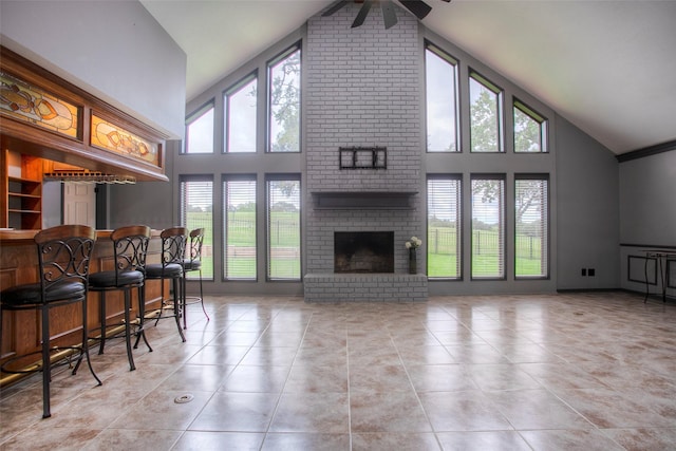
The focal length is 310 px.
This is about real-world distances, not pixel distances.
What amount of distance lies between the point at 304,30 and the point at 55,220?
511 cm

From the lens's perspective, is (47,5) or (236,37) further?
(236,37)

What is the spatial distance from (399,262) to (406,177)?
144 centimetres

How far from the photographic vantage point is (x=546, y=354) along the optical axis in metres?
2.76

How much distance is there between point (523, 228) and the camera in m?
5.53

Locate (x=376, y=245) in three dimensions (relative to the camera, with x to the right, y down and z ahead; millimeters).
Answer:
(669, 348, 5410)

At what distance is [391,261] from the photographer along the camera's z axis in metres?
5.36

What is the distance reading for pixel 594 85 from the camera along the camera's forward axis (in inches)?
178

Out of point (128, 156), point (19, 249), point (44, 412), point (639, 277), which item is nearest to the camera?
point (44, 412)

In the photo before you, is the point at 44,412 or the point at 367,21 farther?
the point at 367,21

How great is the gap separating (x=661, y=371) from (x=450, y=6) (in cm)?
505

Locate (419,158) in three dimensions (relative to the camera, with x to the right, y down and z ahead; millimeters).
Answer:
(1403, -1141, 5348)

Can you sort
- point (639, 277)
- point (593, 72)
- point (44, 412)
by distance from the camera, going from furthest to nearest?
point (639, 277) > point (593, 72) > point (44, 412)

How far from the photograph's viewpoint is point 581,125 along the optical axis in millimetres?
5426

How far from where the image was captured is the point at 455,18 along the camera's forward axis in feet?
16.0

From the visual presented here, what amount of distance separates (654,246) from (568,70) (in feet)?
10.2

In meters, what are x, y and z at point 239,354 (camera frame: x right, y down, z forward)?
(-0.88, 1.14, 2.77)

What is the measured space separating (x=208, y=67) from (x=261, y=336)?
4240 mm

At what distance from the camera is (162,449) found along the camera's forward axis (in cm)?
156

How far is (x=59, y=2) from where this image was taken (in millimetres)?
2455

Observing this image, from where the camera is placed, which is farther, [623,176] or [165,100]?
[623,176]

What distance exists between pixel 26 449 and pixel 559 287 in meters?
6.71

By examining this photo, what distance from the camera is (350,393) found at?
2.10 metres
